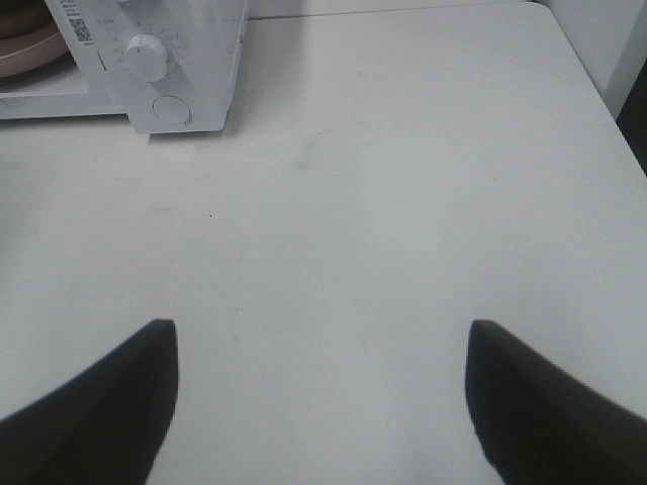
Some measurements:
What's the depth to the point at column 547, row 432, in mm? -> Somewhere near 86 mm.
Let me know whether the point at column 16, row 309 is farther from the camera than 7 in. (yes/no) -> yes
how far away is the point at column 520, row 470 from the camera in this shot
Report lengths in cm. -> The point at column 520, row 470 sits about 9.6 cm away.
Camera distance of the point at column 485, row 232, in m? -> The camera is 0.431 m from the point at column 485, row 232.
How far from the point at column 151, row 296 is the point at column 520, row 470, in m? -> Estimated: 0.363 m.
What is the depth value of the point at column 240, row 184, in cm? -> That's 48.9 cm.
